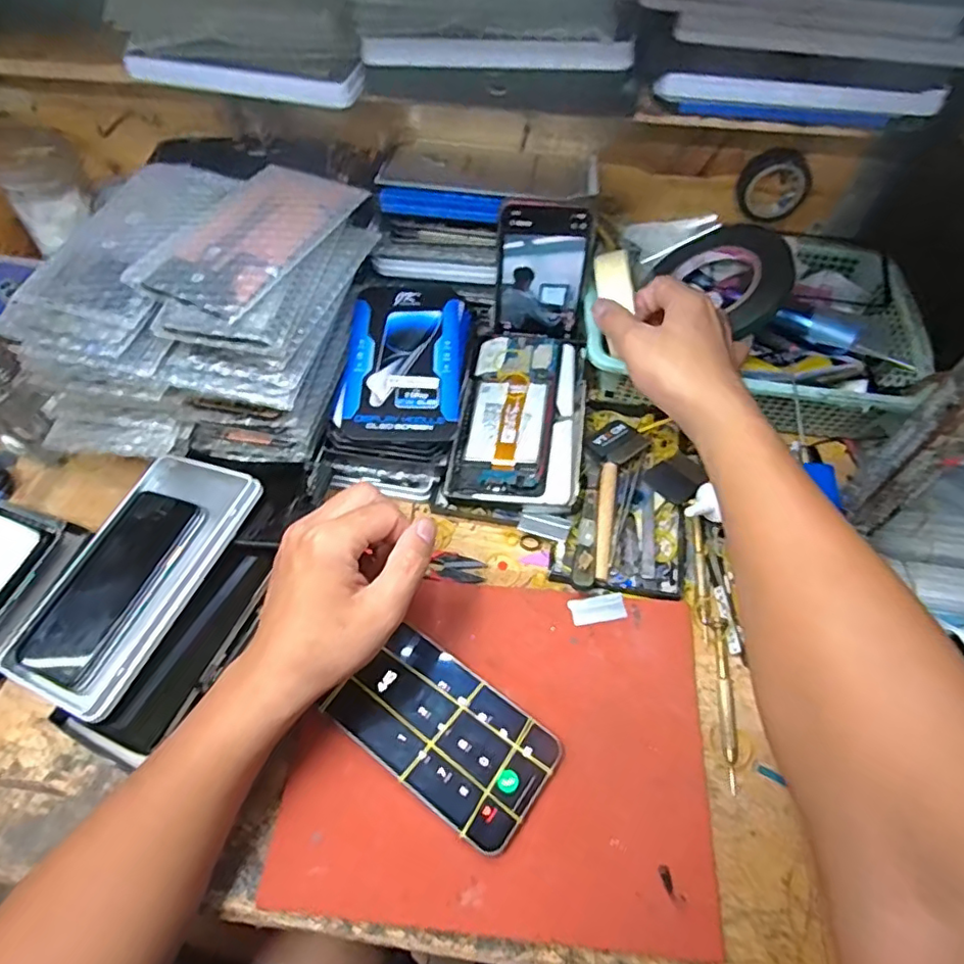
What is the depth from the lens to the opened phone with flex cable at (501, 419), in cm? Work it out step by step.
Opposite edges: (538, 335), (496, 501)
Actual size across the line of sight ≈ 14.3 cm
Size in pixels = √((538 - 496)² + (501 - 335)²) = 171 px
Focal length ≈ 600 px
Depth = focal length · actual size / size in pixels = 600 · 14.3 / 171 = 50.2 cm
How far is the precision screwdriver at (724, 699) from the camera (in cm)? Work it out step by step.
Opposite edges: (720, 623), (734, 795)
Actual size across the line of sight ≈ 11.3 cm
Size in pixels = √((734 - 720)² + (795 - 623)²) = 173 px
Depth = focal length · actual size / size in pixels = 600 · 11.3 / 173 = 39.2 cm
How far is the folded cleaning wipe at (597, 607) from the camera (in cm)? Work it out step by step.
Opposite edges: (570, 614), (624, 603)
Actual size across the line of sight ≈ 4.0 cm
Size in pixels = √((624 - 570)² + (614 - 603)²) = 55 px
Depth = focal length · actual size / size in pixels = 600 · 4.0 / 55 = 43.6 cm
